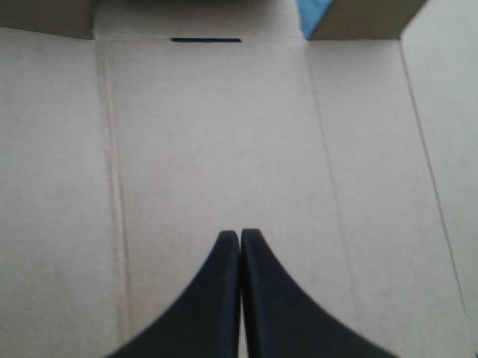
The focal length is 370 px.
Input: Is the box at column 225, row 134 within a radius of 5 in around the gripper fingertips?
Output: no
